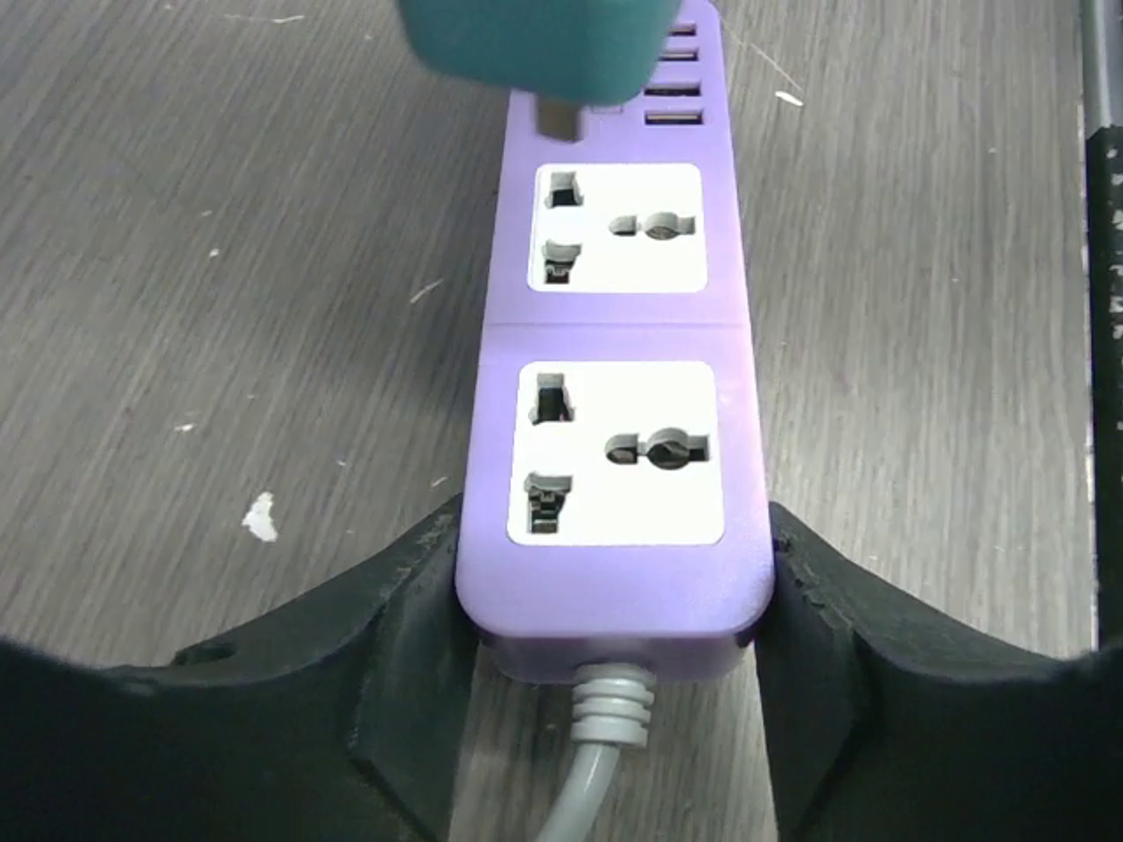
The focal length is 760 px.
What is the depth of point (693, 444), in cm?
12.7
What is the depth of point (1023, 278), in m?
0.21
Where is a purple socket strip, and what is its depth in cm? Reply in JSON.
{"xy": [655, 606], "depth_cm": 11.2}
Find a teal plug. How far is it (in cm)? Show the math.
Location: (572, 51)
Opposite edges: (416, 52), (658, 52)
Apparent size = 658 - 416 = 242 px
Actual size: about 2.4 cm
Depth = focal length * actual size / apparent size = 760 * 2.4 / 242 = 7.5 cm
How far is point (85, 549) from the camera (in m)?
0.15
